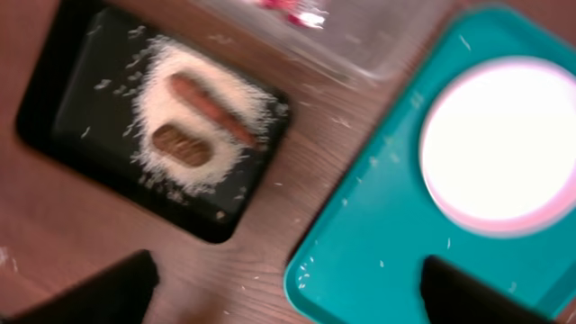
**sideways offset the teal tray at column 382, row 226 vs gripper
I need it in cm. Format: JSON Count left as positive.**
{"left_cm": -11.4}

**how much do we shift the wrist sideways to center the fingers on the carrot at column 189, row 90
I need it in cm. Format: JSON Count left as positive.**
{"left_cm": 10.7}

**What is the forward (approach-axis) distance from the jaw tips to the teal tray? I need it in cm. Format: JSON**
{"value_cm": 21.4}

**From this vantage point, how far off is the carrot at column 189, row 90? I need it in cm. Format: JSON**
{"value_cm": 31.3}

